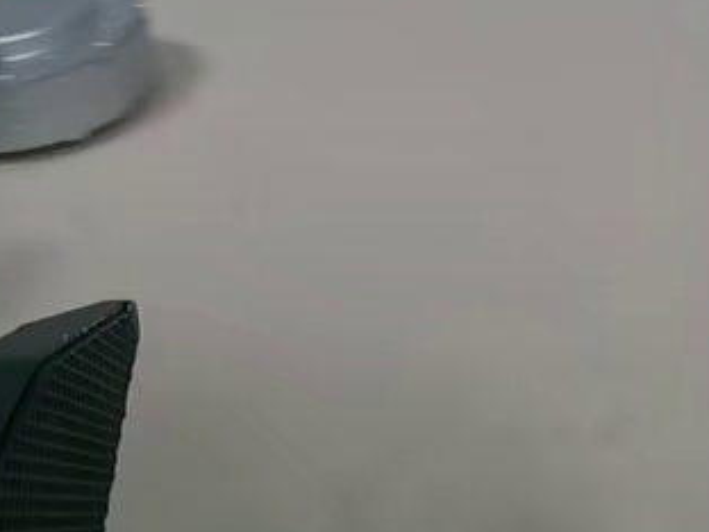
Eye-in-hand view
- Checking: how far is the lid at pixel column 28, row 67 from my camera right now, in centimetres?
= 29.6
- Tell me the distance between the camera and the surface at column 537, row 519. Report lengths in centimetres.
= 17.1
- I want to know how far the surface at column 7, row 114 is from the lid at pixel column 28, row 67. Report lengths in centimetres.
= 1.8
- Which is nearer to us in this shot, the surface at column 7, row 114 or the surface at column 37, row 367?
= surface at column 37, row 367
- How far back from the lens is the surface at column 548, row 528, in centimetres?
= 16.9
